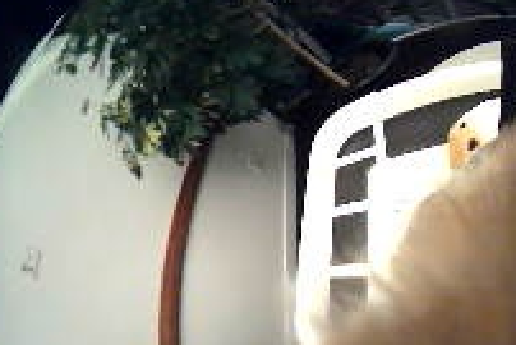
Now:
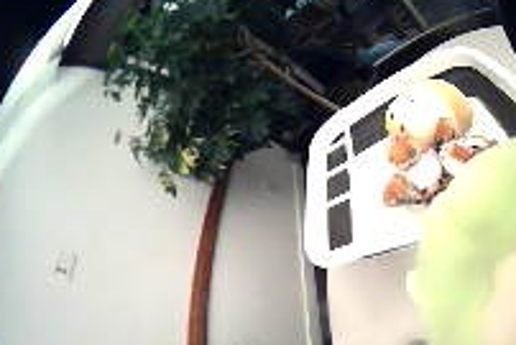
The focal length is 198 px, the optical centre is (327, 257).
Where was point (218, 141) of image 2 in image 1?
[191, 114]
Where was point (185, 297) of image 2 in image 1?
[155, 293]
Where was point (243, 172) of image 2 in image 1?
[226, 144]
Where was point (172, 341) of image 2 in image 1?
[143, 342]
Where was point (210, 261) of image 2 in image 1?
[183, 250]
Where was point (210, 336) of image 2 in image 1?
[183, 334]
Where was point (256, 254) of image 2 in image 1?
[236, 240]
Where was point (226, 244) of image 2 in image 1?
[202, 228]
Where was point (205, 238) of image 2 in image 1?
[178, 223]
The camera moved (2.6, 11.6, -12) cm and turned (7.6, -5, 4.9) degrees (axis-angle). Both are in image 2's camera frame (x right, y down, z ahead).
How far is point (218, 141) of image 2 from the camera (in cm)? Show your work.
Same point in image 1: (191, 114)
Lens distortion: too large to triangulate
Estimated depth ≈ 61.1 cm
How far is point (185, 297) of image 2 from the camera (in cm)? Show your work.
Same point in image 1: (155, 293)
Lens distortion: too large to triangulate
Estimated depth ≈ 85.9 cm
